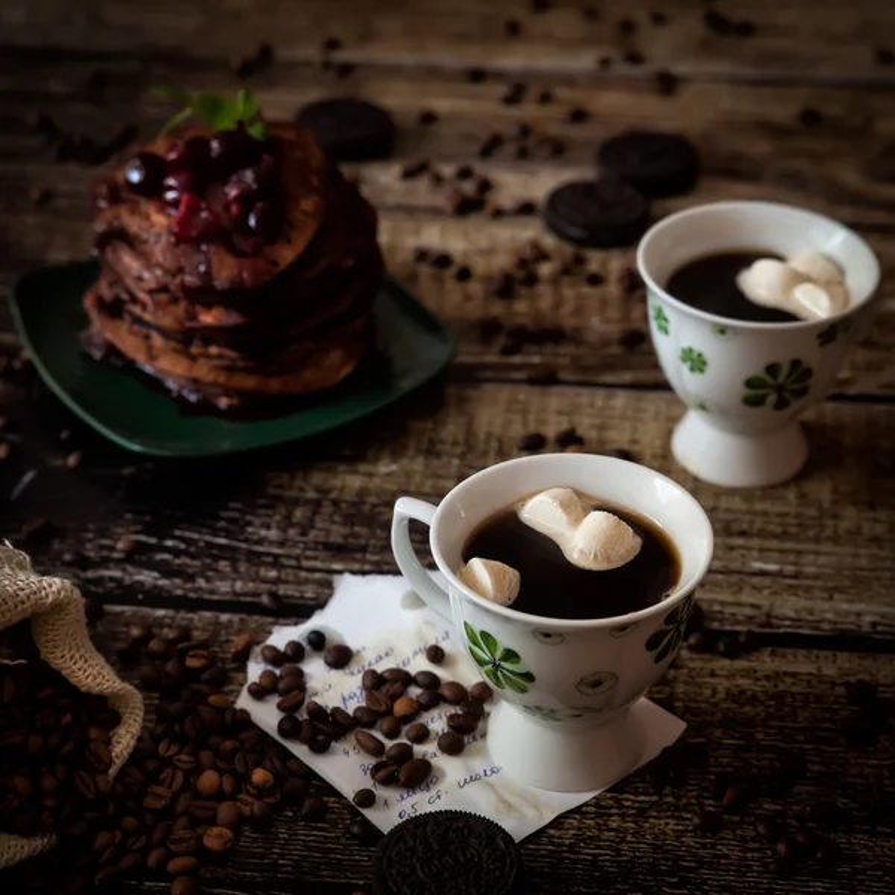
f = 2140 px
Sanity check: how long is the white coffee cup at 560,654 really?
10.6 cm

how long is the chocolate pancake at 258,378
10.5 cm

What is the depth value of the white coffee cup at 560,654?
65.0 cm

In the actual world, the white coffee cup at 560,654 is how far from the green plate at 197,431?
24.7 cm

